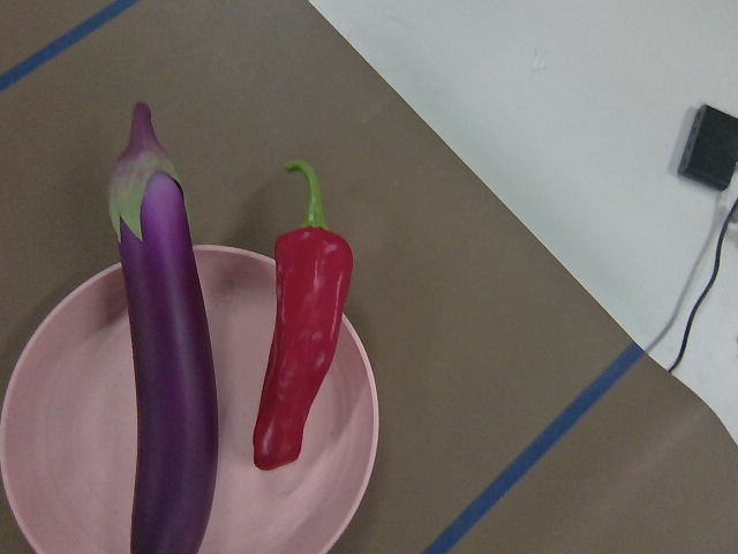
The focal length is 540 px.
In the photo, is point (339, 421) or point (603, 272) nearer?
point (339, 421)

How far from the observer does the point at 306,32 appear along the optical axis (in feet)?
1.211

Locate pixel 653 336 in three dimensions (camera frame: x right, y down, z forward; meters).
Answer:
(0.239, 0.048, 0.449)

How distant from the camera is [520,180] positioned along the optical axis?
0.458 meters

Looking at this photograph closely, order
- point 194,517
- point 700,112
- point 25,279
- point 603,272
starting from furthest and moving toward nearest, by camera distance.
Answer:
point 700,112, point 603,272, point 25,279, point 194,517

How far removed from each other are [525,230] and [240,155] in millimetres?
193

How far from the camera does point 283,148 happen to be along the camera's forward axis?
35.2 centimetres

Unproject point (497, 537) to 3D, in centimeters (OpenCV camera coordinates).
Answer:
(7.6, 15.3, 31.7)

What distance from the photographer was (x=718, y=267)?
18.15 inches

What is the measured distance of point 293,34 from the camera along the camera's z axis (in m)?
0.368

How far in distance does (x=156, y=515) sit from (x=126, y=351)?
97 millimetres

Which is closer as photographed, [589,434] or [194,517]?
[194,517]

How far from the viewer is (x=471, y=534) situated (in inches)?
12.46

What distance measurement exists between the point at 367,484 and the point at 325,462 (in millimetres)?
33

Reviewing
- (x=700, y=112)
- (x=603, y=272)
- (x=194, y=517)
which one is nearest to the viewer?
(x=194, y=517)

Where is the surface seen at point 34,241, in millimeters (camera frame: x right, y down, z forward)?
(-207, -23, 330)

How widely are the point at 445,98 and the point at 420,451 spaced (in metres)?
0.298

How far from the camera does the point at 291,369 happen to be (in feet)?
0.918

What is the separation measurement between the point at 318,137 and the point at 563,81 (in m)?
0.255

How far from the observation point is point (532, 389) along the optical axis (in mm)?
334

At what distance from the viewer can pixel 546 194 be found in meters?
0.458

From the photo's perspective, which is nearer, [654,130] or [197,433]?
[197,433]

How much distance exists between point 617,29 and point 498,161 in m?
0.180
